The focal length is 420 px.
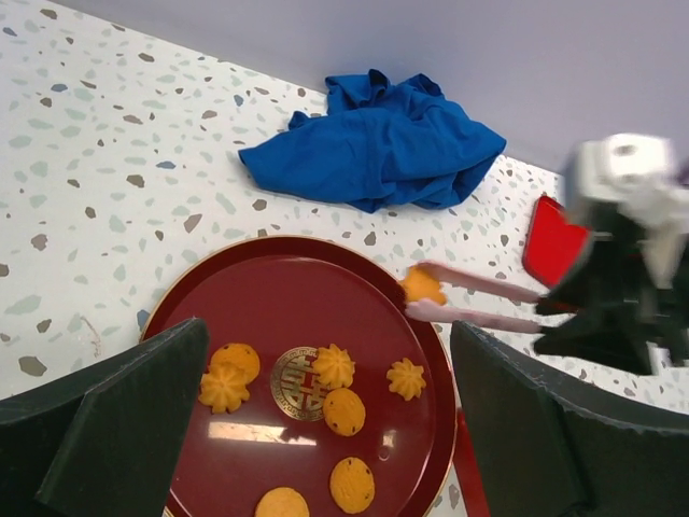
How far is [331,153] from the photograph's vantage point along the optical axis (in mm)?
519

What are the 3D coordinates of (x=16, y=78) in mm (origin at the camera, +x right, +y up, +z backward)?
(-358, 196, -444)

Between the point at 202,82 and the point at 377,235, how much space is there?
0.306 meters

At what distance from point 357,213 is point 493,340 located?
428 millimetres

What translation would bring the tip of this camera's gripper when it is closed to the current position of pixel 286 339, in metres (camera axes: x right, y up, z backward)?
(-0.055, -0.052, -0.263)

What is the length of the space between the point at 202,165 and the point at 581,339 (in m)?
0.417

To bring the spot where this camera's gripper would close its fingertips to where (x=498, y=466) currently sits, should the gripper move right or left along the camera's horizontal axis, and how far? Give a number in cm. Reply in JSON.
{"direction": "right", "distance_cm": 4.5}

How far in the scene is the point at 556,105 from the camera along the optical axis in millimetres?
697

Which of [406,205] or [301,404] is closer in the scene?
[301,404]

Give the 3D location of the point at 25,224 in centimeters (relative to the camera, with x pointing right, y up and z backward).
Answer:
(-29.2, 3.3, -37.2)

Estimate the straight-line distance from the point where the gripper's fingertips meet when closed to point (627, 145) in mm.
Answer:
173

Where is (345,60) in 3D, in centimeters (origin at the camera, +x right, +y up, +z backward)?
(-1.0, 29.9, -62.1)

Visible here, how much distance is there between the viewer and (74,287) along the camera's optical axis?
362 mm

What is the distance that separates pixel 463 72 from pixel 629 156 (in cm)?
50.8

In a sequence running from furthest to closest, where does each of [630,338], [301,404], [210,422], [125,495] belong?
[301,404], [210,422], [630,338], [125,495]

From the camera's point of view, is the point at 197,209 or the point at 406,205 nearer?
the point at 197,209

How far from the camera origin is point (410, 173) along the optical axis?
1.687ft

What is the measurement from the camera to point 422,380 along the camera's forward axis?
436mm

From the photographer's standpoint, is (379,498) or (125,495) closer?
(125,495)

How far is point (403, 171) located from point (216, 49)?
0.327 m

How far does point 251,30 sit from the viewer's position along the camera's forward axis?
58.0 cm

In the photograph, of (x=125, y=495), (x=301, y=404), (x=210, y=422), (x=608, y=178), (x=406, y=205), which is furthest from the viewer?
(x=406, y=205)

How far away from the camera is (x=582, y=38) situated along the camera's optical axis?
0.599 metres

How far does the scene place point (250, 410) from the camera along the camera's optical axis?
36.4cm

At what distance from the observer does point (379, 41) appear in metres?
0.599

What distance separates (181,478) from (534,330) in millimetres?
291

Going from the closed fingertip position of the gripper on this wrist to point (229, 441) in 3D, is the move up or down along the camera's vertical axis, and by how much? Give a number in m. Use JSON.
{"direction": "down", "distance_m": 0.124}
